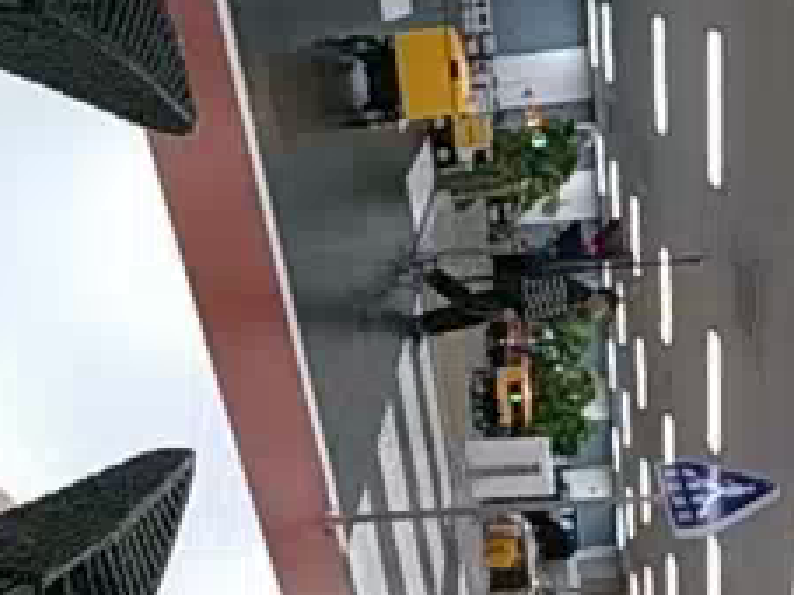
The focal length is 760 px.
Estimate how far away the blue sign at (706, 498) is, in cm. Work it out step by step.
Physical size: about 45.4 cm
Edges: (666, 498), (774, 498)
Size in pixels = 774 - 666 = 108 px
Distance from the camera = focal length * physical size / size in pixels = 760 * 45.4 / 108 = 319.5 cm
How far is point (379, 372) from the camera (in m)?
4.94
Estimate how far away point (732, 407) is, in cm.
668.0
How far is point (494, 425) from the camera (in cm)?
967.9
